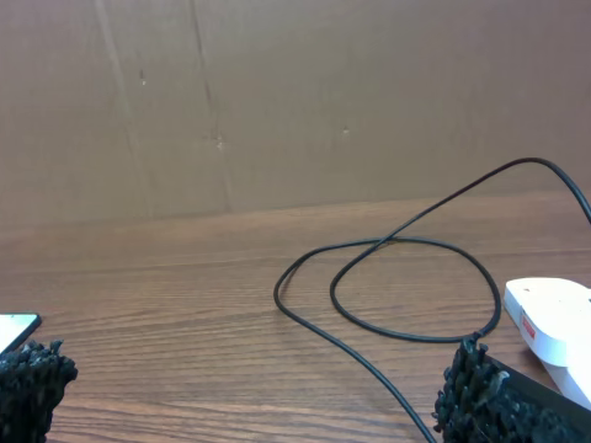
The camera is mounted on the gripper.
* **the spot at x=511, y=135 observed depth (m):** 0.571
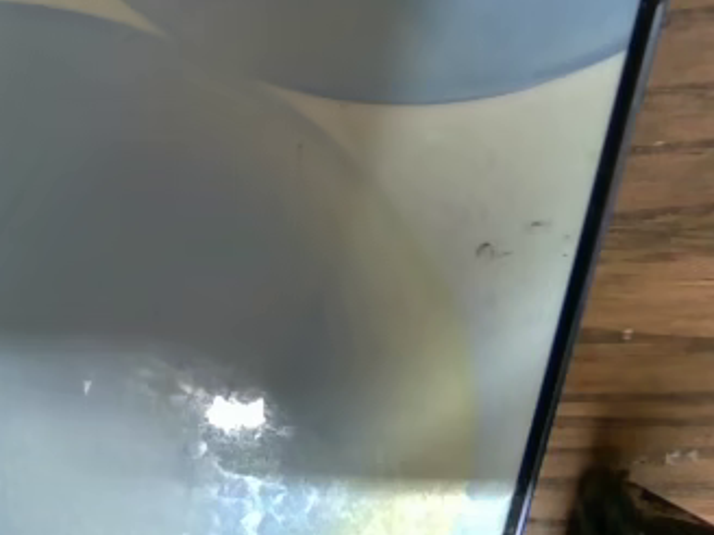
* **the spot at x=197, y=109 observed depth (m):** 0.067
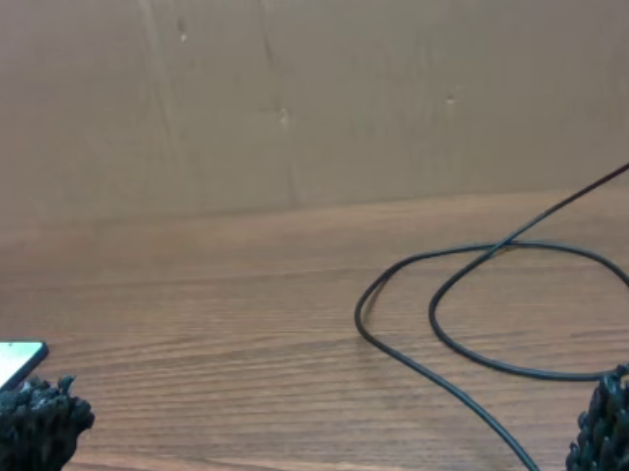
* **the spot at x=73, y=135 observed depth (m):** 0.679
